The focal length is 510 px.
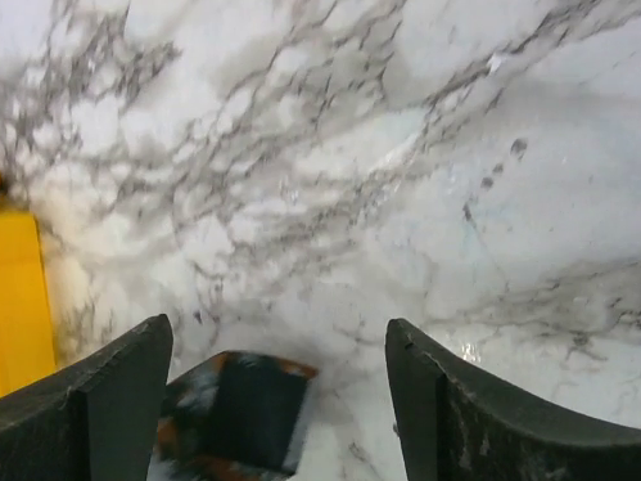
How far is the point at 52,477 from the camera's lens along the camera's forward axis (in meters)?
0.075

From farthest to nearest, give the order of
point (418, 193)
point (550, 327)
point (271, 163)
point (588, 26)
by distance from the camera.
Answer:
point (271, 163) > point (418, 193) > point (550, 327) > point (588, 26)

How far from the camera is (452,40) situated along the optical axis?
0.747 ft

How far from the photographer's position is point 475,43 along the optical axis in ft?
0.731

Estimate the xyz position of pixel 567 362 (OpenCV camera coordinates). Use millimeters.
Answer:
(107, 53, 221)

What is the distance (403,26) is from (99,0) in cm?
22.7

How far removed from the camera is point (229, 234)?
313mm

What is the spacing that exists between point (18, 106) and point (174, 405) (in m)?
0.319

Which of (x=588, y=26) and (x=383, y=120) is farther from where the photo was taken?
(x=383, y=120)

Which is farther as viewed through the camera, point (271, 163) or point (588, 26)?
point (271, 163)

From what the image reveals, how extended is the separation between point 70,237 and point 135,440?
1.111ft

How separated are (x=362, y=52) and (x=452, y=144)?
0.211ft

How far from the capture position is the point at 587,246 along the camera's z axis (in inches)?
8.31

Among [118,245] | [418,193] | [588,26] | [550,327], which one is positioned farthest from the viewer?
[118,245]

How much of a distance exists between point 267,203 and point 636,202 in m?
0.179

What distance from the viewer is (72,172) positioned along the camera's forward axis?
15.34 inches

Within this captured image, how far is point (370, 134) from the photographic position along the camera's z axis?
0.255 m

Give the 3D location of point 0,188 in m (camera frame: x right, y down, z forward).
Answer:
(-0.294, -0.048, 0.447)

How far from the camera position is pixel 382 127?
251 millimetres

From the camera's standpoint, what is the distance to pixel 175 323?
353 mm

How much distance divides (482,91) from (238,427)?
19.7cm

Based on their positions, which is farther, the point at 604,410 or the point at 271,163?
the point at 271,163

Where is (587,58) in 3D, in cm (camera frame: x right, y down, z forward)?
(10.4, -7.0, 20.3)
